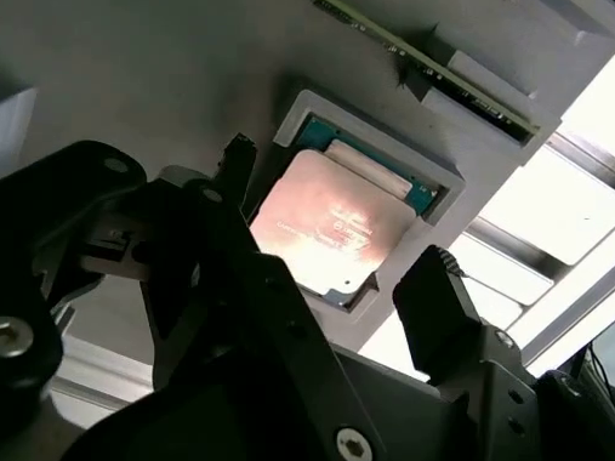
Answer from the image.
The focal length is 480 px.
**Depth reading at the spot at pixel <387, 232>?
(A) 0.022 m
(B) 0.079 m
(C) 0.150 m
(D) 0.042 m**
C

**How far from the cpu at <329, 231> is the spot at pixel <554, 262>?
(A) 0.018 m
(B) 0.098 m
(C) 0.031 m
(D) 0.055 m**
B

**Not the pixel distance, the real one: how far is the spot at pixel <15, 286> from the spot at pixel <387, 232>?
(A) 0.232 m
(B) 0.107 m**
B

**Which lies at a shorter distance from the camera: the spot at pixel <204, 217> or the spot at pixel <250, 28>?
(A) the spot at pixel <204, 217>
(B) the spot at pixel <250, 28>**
A

